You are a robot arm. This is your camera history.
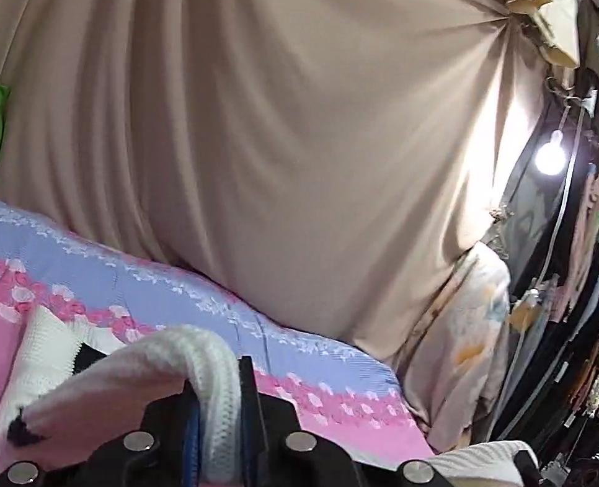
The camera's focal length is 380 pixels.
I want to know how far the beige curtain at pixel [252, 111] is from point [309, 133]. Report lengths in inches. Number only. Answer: 4.7
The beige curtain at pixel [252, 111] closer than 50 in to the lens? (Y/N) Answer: Y
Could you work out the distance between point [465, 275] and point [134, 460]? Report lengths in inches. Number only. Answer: 44.0
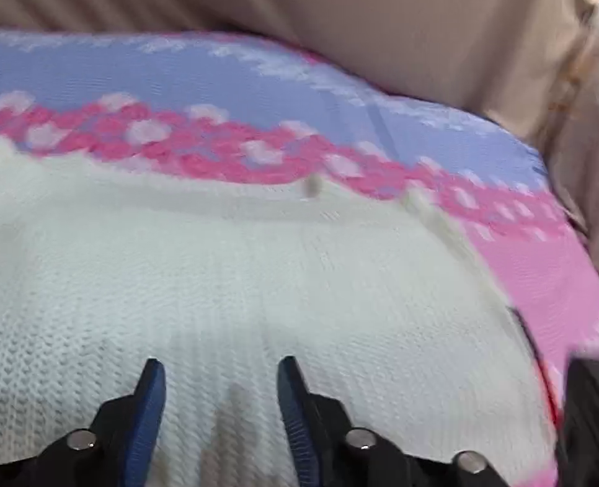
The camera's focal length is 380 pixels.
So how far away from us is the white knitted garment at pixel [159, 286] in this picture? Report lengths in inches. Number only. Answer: 6.1
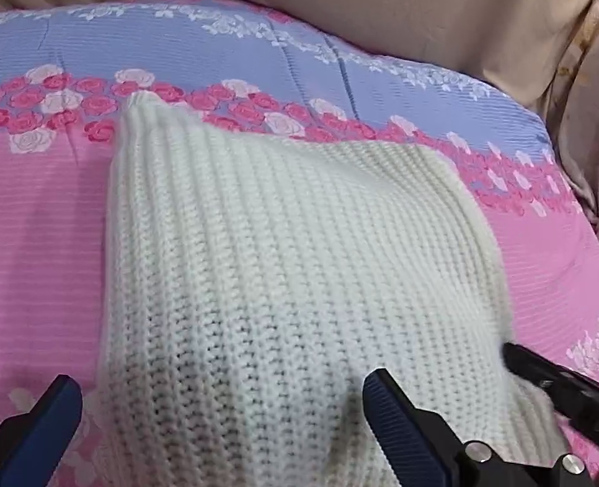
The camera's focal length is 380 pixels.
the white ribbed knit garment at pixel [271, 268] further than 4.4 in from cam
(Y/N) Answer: Y
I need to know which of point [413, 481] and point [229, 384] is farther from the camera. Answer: point [229, 384]
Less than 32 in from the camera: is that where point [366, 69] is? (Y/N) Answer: Y
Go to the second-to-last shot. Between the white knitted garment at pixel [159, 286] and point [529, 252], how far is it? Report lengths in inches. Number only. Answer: 18.0
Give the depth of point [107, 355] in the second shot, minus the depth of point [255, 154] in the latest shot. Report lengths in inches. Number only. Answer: -2.2
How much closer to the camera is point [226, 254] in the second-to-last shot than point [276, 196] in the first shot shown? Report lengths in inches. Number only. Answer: 22.6
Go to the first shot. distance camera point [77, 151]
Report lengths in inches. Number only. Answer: 24.7
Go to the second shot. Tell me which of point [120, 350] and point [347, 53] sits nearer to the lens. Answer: point [120, 350]
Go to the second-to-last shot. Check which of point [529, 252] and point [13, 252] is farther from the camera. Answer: point [529, 252]
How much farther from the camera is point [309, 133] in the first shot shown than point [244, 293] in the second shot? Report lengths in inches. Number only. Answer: 21.8
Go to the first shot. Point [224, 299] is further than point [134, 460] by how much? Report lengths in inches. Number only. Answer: 29.2
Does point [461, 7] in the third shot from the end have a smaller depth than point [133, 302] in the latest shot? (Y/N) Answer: N
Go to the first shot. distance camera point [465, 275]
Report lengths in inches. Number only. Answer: 41.3
